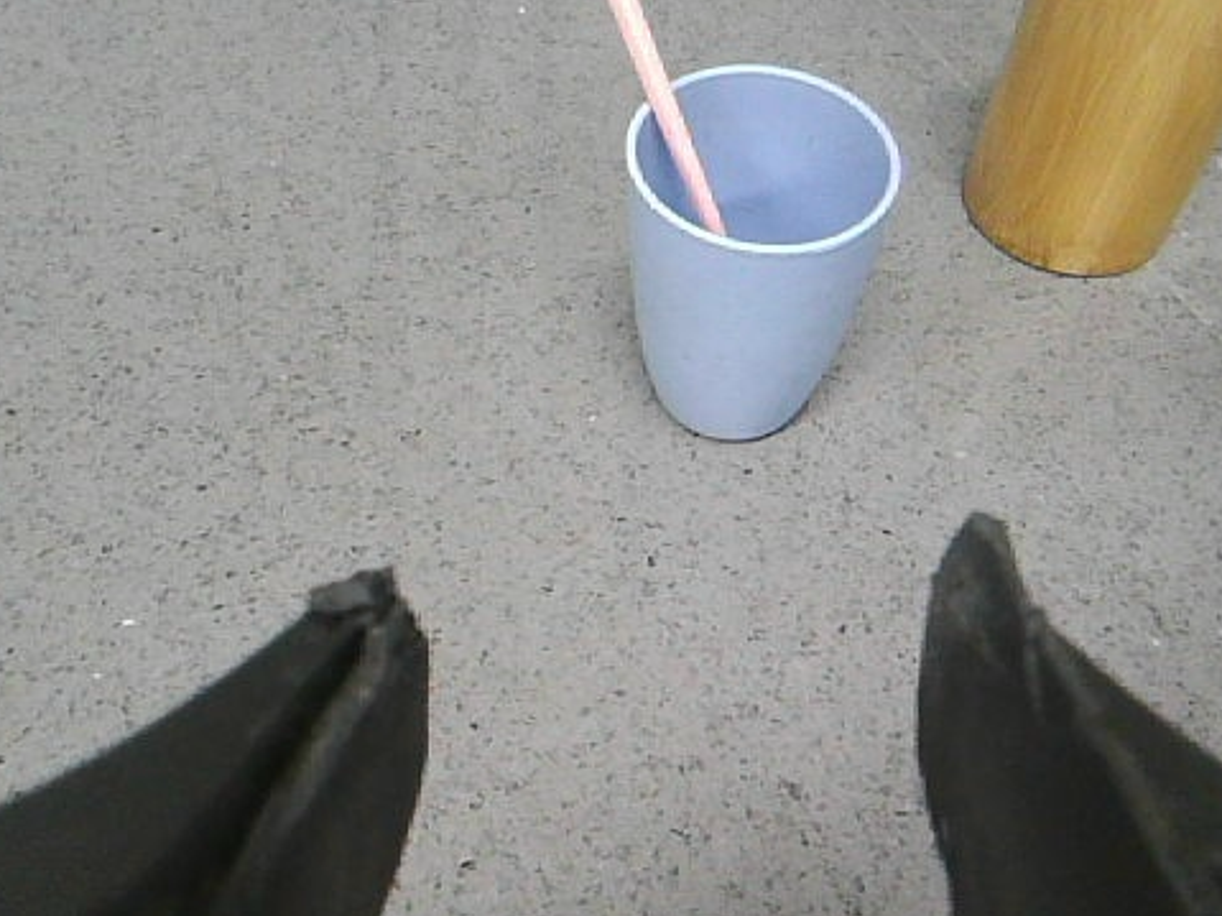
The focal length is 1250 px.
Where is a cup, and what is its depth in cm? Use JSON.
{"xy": [746, 312], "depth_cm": 35.2}
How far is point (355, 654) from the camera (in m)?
0.10
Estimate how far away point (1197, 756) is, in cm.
8.5
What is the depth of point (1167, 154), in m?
0.44
